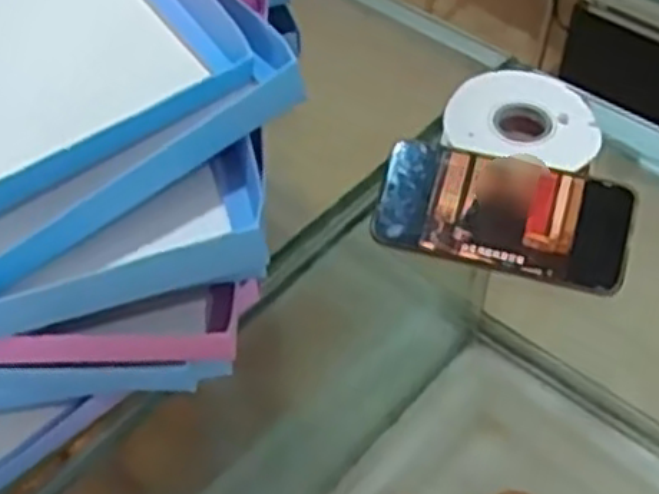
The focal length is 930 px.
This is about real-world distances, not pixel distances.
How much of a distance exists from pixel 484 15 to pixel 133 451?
1968 millimetres

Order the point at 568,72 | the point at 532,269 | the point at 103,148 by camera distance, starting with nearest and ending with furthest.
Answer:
the point at 103,148
the point at 532,269
the point at 568,72

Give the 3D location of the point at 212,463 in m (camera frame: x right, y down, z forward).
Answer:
(-0.101, 0.187, 0.816)

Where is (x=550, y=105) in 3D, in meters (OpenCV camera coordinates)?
(0.158, -0.102, 0.666)

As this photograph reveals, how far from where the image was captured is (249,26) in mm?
472

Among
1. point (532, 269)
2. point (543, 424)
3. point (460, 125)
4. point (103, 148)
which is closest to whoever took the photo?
point (103, 148)

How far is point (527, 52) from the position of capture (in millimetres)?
2401

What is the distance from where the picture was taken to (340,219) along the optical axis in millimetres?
643

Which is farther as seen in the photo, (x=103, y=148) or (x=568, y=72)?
(x=568, y=72)

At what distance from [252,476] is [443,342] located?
10.16 inches

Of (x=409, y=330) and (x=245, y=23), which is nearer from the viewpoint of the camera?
(x=245, y=23)

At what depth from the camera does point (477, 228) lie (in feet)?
1.989

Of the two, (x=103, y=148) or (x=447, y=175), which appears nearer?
(x=103, y=148)

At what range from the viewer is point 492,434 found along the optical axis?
2.864 feet

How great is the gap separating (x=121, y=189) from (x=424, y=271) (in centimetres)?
50.6

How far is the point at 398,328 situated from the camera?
2.890 ft

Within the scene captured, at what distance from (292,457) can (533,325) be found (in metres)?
0.911

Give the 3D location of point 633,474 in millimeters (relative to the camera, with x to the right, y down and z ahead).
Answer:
(265, 198, 825)

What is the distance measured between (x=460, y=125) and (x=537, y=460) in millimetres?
359

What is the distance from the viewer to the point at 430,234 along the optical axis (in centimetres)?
60.6

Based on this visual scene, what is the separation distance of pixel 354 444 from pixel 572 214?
0.371 metres

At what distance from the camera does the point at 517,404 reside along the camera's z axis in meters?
0.868

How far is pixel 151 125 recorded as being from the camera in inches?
18.16
